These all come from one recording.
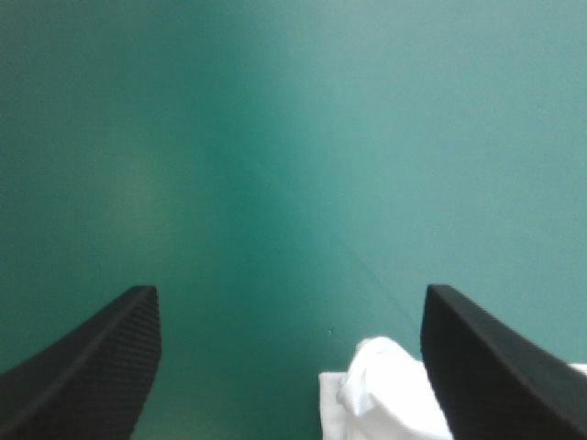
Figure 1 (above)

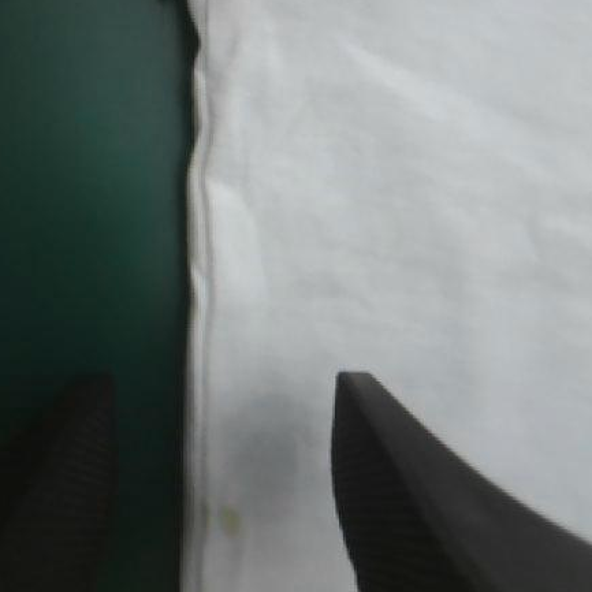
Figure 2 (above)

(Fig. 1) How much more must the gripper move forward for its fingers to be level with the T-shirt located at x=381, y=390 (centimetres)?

5.7 centimetres.

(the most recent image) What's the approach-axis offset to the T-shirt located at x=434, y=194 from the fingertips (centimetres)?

3.3 centimetres.

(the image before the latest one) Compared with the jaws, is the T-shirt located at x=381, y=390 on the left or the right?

Right.

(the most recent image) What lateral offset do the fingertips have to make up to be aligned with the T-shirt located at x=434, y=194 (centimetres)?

Right: 4.2 centimetres.

